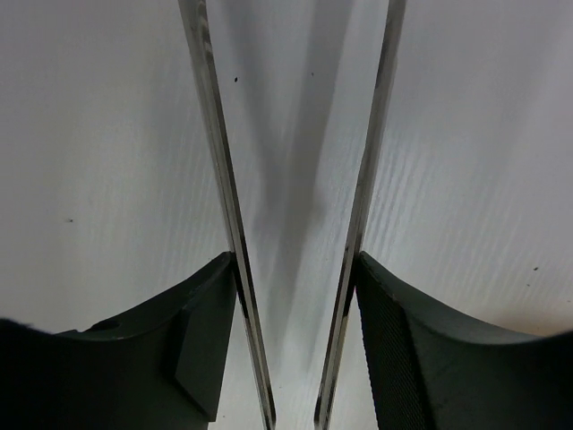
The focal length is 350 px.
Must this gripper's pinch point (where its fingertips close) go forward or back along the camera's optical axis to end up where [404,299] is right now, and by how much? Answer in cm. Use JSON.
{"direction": "back", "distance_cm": 5.7}

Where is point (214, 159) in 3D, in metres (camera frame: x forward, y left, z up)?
(0.157, 0.035, 0.025)

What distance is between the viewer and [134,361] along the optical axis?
5.9 centimetres

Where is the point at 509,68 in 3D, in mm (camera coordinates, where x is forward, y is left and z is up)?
(155, -98, 66)

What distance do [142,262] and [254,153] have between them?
77 millimetres

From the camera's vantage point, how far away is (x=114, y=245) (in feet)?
0.548

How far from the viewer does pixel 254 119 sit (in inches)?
6.03

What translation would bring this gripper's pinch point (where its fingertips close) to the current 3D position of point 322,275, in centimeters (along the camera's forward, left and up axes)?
(3.4, -1.6, -1.2)

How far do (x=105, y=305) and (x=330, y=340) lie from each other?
12.2cm

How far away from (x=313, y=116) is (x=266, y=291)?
0.301 feet

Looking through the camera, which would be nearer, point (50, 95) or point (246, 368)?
point (50, 95)

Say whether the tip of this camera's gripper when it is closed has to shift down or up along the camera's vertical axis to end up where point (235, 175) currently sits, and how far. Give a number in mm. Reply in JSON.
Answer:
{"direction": "up", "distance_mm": 38}

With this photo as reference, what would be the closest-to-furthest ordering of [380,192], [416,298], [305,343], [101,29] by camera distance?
[416,298] < [101,29] < [380,192] < [305,343]

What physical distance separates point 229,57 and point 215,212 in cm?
6.8

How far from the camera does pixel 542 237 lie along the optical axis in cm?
18.8

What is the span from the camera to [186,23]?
0.452ft

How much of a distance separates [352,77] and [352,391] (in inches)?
7.05

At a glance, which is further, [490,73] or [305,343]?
[305,343]

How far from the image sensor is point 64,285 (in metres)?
0.172

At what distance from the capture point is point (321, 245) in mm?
177

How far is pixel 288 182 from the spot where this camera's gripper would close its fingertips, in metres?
0.038

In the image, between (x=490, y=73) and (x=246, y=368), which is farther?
(x=246, y=368)

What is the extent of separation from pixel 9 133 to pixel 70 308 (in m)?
0.088

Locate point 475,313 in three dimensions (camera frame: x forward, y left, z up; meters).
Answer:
(0.202, -0.108, -0.057)

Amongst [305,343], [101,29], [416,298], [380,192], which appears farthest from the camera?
[305,343]

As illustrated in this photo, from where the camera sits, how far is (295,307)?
7.43 inches

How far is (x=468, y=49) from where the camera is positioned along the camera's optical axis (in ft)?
0.495
